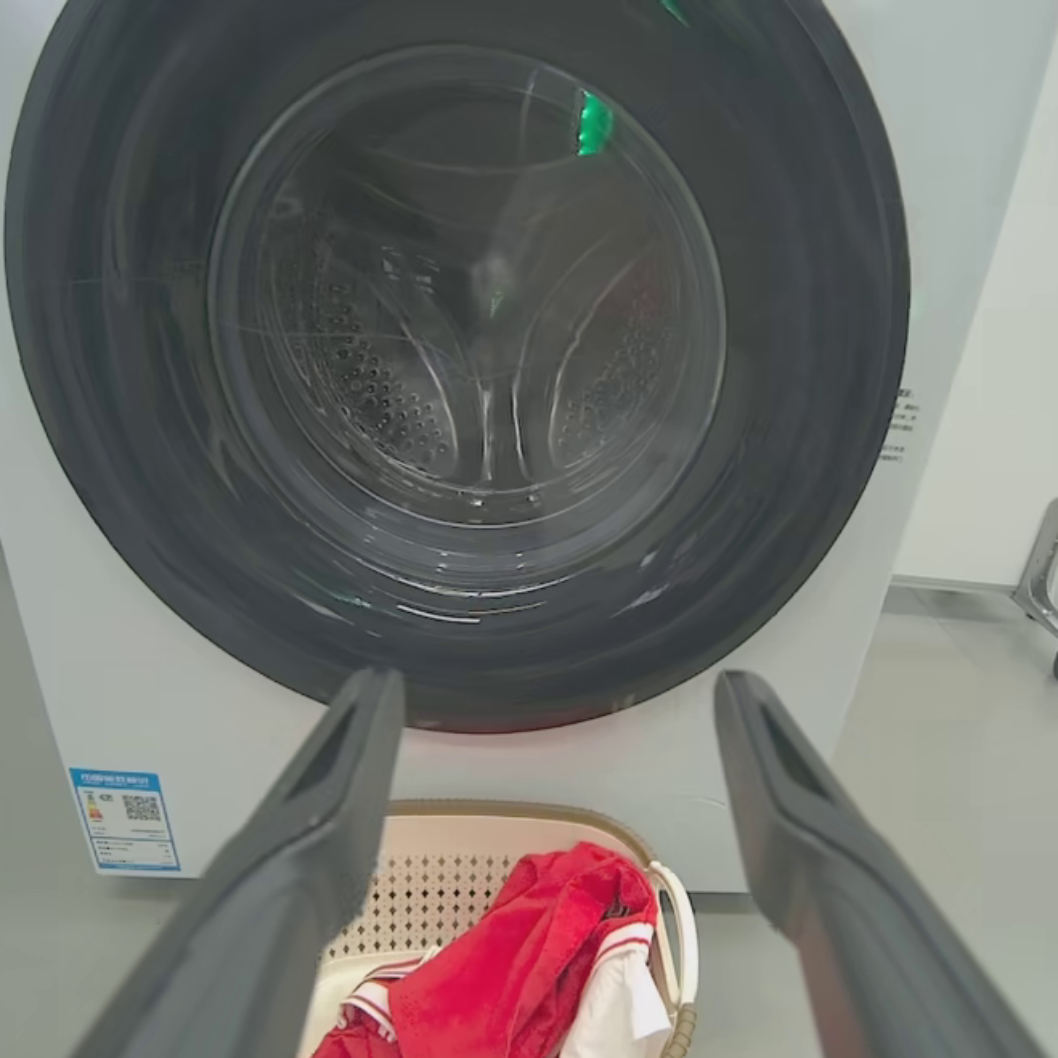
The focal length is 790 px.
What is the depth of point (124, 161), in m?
0.37
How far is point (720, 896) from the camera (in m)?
0.67
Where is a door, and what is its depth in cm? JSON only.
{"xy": [461, 354], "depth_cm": 48.3}
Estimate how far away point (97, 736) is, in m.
0.55
